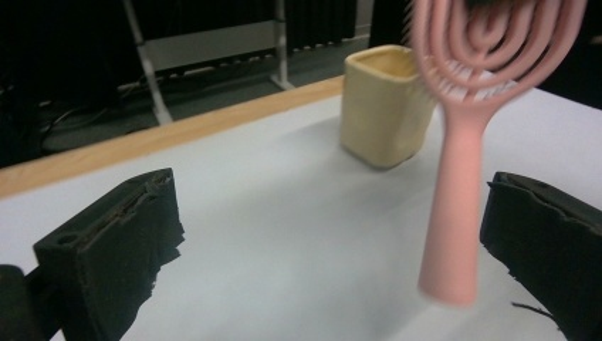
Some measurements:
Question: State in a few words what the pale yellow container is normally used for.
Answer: Holding drinks or small items.

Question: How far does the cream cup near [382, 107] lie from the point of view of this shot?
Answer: 30.4 centimeters, roughly.

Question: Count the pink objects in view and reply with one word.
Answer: One

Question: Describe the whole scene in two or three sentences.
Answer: A pink item with a straight handle and a curved, openwork head is between two dark gripper fingers above a white tabletop. A pale yellow container with rounded corners sits on the table behind it. Beyond the table's wood-coloured edge, the background is dark, with a metal stand on the floor.

